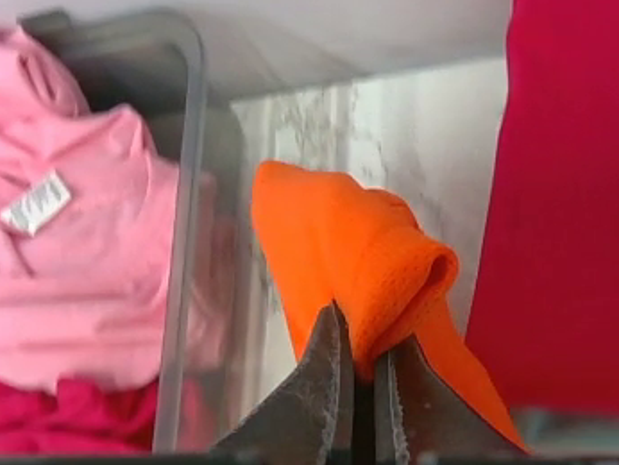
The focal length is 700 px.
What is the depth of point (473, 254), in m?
0.360
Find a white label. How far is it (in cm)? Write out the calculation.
Pixel: (49, 197)
Edge pixels: (13, 226), (65, 185)
Size in the image = sqrt((65 - 13)^2 + (226 - 185)^2) = 66 px
Real size: about 3.8 cm
Distance = focal length * real size / size in the image = 700 * 3.8 / 66 = 40.3 cm
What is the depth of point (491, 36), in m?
0.387
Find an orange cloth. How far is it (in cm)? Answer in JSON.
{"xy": [342, 242], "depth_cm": 13.9}
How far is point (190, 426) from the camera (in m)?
0.331
